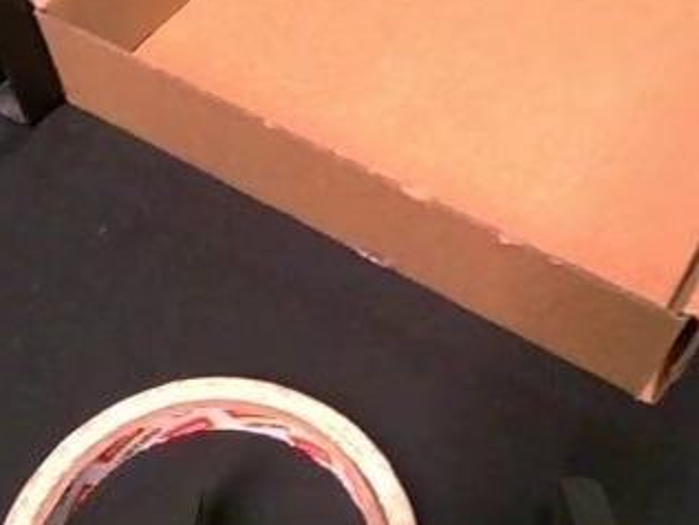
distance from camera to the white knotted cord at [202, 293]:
no white knotted cord in view
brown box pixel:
[305, 155]
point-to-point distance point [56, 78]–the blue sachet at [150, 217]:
blue sachet not found
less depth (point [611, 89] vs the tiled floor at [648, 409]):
not found
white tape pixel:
[84, 475]
